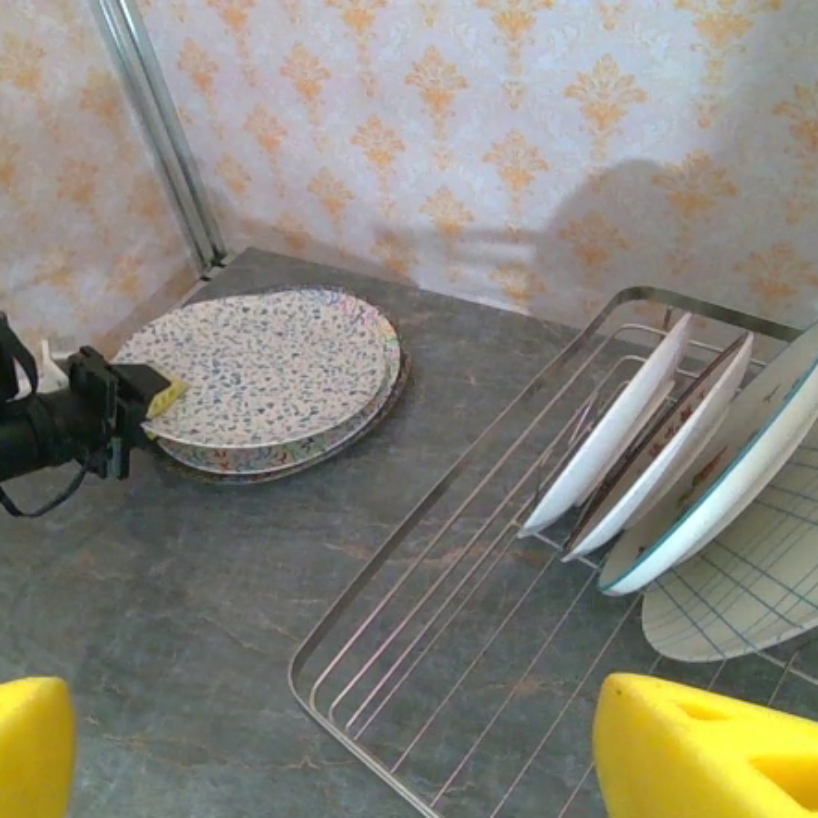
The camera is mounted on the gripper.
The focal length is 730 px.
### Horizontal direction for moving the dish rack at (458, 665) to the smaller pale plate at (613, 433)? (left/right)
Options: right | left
right

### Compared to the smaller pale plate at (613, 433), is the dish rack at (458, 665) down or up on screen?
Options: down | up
down

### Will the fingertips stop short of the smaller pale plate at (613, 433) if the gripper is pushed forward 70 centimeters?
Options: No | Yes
No

